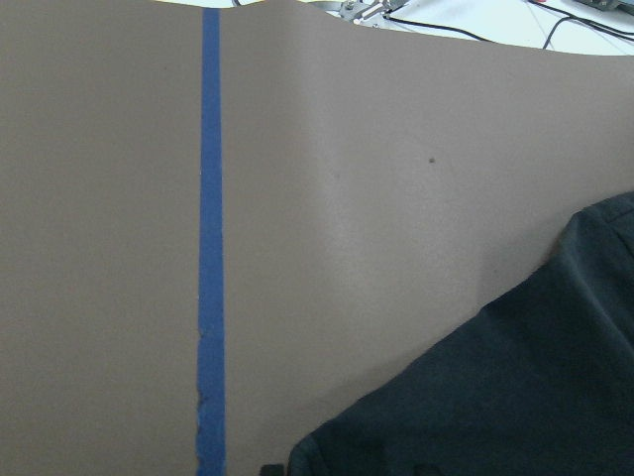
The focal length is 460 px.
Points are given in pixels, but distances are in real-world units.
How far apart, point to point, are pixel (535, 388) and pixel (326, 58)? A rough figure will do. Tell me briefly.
From pixel (535, 388) to pixel (326, 58) it is 22 cm.
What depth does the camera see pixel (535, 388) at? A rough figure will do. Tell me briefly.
Pixel (535, 388) sits 20 cm from the camera.
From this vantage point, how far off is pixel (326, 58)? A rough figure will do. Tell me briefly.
Measured from the camera, pixel (326, 58) is 28 cm away.
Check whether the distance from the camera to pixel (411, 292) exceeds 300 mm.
no
